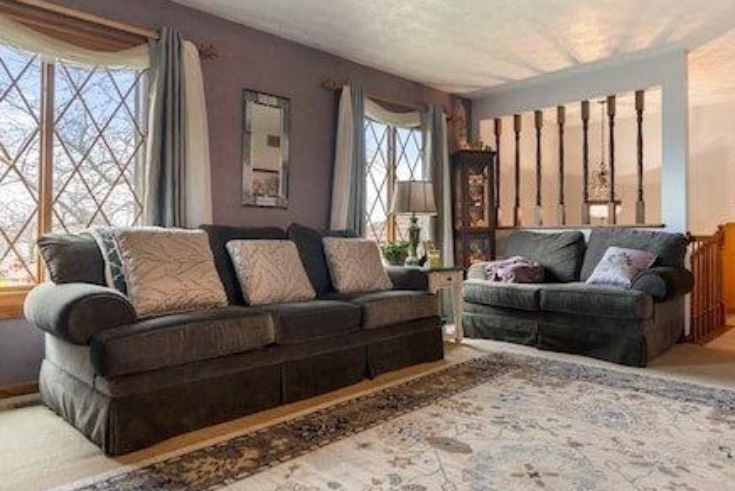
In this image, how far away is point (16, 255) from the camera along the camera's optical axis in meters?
3.13

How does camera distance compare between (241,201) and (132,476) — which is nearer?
(132,476)

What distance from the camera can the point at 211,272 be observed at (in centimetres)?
293

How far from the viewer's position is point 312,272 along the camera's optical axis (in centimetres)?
354

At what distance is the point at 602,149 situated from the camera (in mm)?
6943

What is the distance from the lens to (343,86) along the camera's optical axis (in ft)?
14.2

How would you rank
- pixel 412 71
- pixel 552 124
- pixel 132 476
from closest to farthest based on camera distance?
pixel 132 476 < pixel 412 71 < pixel 552 124

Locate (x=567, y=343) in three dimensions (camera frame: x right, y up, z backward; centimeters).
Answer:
(143, -69, -367)

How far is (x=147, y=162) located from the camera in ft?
10.9

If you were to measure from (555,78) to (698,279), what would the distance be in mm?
2204

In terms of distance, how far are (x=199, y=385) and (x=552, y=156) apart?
5.81 metres

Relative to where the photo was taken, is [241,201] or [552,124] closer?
[241,201]

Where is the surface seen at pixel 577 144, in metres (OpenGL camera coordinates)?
(2.97, 1.42, -7.08)

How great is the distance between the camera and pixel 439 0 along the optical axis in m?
3.21

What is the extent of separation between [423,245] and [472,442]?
107 inches

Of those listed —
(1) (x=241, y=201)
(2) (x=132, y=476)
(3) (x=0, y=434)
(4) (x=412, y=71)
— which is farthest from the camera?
(4) (x=412, y=71)

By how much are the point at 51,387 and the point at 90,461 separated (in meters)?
0.73

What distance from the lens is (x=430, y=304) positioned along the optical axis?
3410 millimetres

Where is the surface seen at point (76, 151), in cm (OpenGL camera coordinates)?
(-167, 56, -327)

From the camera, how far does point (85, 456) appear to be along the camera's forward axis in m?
2.24

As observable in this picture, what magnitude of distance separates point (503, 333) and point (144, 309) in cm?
259

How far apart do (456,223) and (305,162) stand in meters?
1.75

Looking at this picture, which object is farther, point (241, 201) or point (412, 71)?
point (412, 71)
